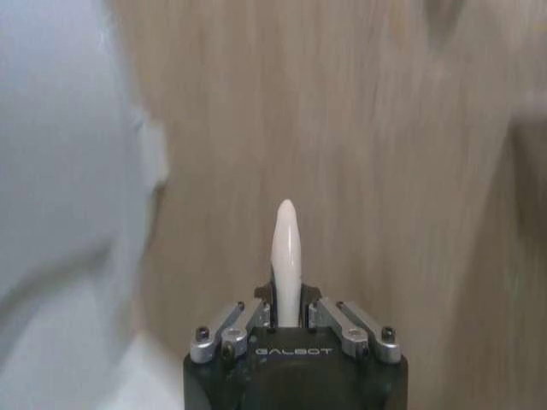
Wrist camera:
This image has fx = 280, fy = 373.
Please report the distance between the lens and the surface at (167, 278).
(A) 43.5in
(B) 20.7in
(B)
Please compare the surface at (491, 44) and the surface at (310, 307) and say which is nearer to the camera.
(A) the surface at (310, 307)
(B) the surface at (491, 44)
(A)
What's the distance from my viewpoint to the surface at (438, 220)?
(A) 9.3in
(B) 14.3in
(B)
